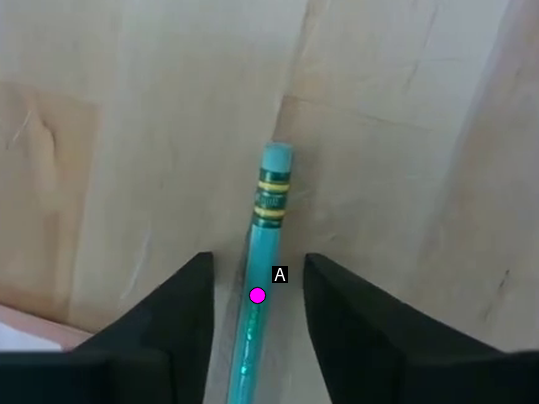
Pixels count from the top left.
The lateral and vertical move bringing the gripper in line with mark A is 0.0 inches left and 0.3 inches down.
